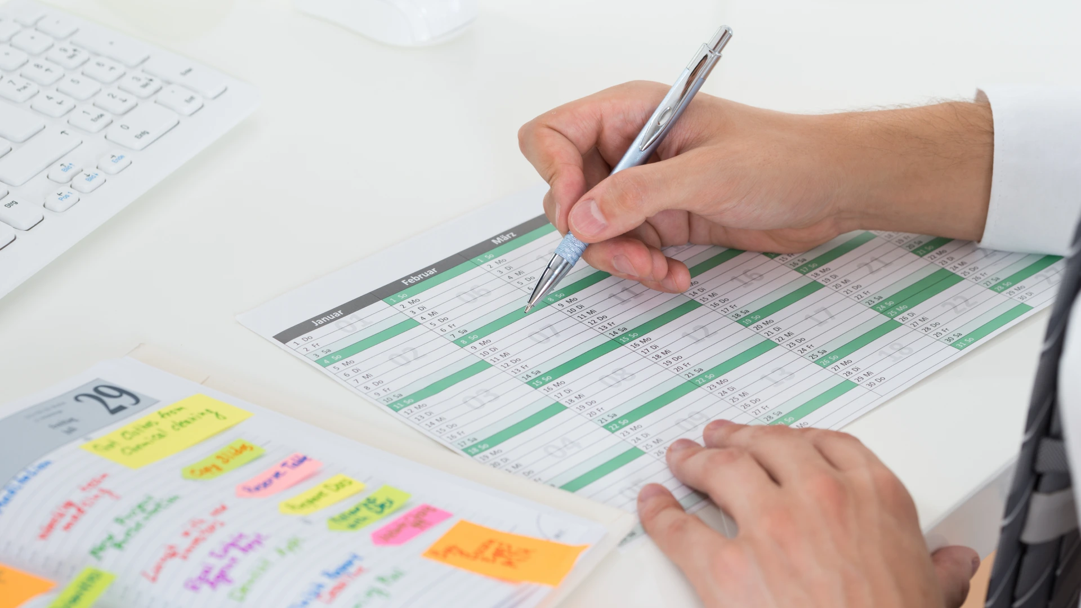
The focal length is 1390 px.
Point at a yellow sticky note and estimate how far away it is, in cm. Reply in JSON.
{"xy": [166, 432], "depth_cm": 47.7}
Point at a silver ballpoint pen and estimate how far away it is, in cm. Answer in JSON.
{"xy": [640, 152], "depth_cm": 59.2}
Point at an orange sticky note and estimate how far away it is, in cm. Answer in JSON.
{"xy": [504, 554], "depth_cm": 44.1}
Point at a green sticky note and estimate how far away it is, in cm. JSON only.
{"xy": [369, 510], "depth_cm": 45.2}
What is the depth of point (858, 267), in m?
0.603
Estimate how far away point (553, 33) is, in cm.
77.9
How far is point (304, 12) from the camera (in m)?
0.781
